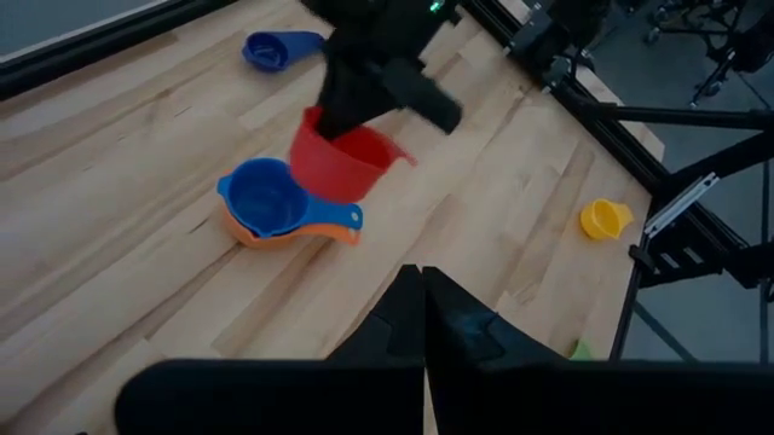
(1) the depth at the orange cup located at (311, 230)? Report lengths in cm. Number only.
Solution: 38.7
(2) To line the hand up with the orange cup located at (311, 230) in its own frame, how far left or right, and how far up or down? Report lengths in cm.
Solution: left: 8.9, then down: 8.5
